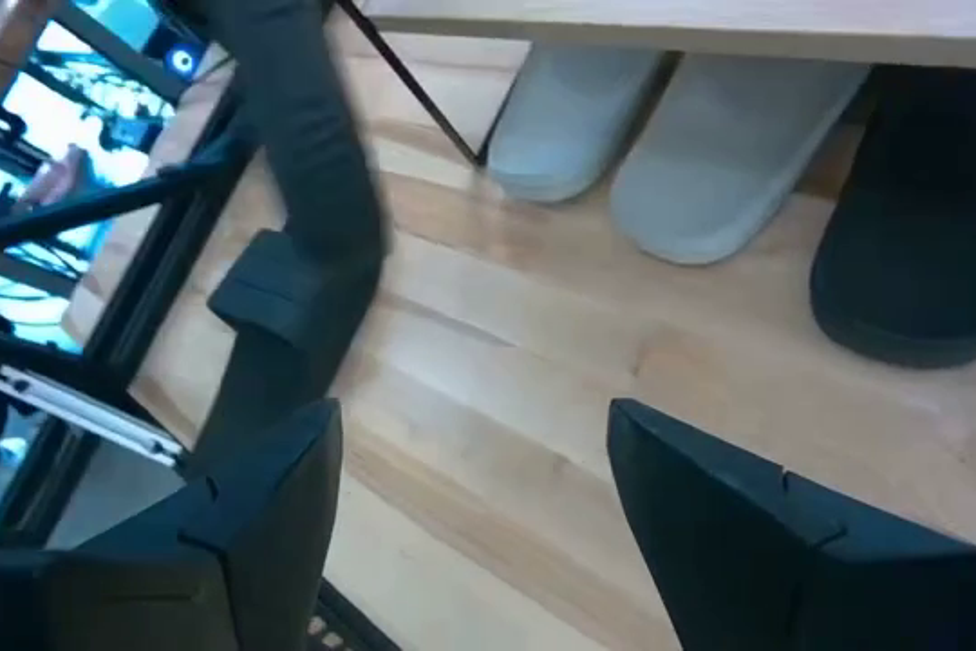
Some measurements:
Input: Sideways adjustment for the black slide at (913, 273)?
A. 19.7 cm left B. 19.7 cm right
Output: B.
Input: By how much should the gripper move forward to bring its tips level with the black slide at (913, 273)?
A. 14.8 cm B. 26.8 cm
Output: A.
